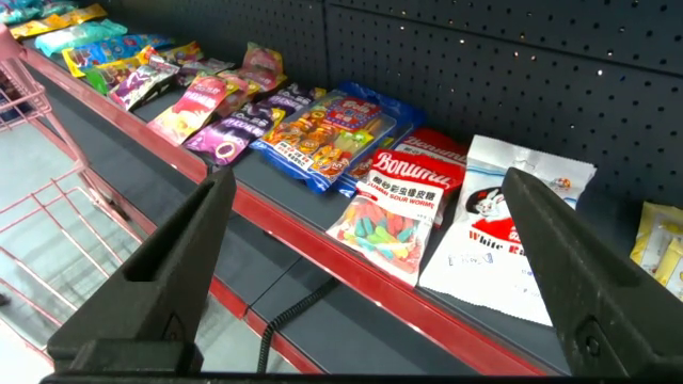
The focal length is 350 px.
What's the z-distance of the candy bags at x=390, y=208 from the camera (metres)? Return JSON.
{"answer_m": 0.449}
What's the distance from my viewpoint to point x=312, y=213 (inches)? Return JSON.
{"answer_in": 19.1}
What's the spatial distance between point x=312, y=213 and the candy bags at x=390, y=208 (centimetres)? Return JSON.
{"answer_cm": 10.9}
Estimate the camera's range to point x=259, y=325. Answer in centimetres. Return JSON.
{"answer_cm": 82.7}
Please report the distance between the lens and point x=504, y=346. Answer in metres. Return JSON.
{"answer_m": 0.354}
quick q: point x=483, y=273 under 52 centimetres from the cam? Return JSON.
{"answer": true}
